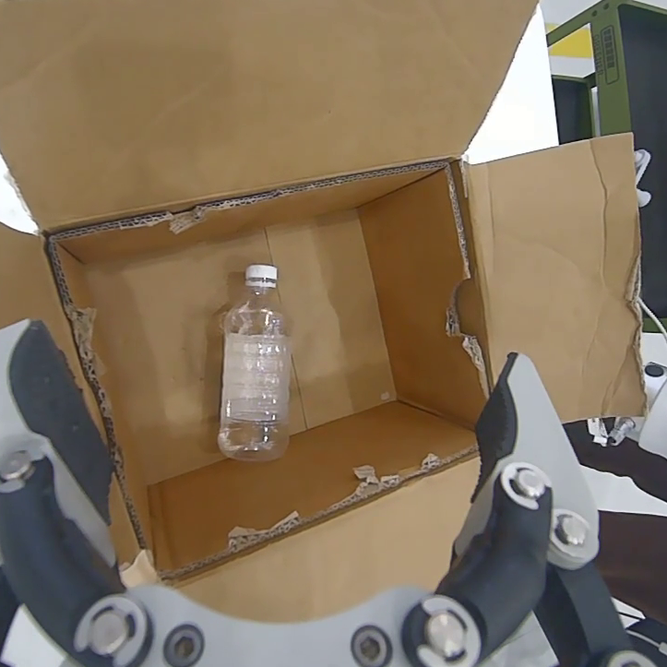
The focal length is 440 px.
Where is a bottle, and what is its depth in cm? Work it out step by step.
Location: (256, 371)
Edges: (251, 460), (261, 264)
Span in the image = √((261 − 251)² + (460 − 264)²) = 196 px
Physical span ≈ 17.7 cm
Distance = focal length × physical span ÷ span in the image = 440 × 17.7 ÷ 196 = 39.7 cm
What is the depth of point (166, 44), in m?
0.187
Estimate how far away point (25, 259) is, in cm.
20.9
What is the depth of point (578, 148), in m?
0.322
